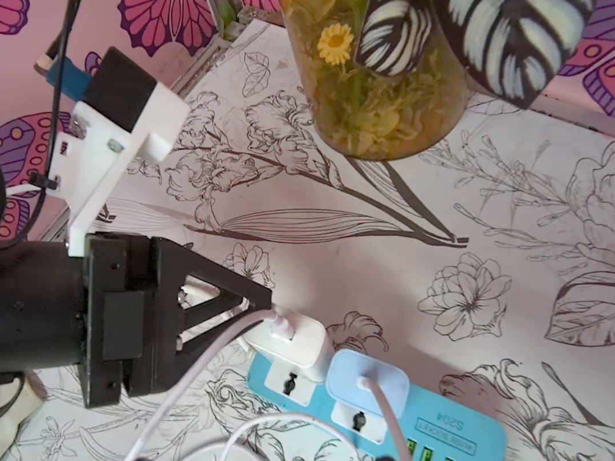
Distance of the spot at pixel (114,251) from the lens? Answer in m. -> 0.145 m
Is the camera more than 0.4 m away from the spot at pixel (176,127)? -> nope
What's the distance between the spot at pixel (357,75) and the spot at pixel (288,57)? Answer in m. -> 0.187 m
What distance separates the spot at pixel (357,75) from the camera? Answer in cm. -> 28.8 cm
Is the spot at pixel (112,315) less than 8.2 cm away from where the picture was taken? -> nope
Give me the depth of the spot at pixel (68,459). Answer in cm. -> 28.3 cm
